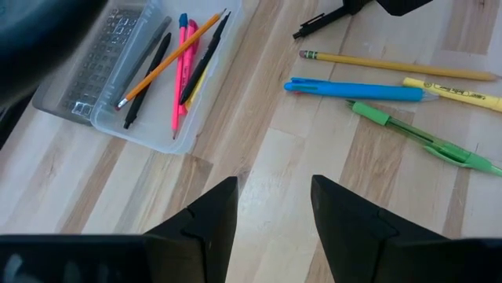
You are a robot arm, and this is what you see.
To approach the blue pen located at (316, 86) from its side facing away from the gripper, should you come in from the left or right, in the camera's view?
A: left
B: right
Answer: B
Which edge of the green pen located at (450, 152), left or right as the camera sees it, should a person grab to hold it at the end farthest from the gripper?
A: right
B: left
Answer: A
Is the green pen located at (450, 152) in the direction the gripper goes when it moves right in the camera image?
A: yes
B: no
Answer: A
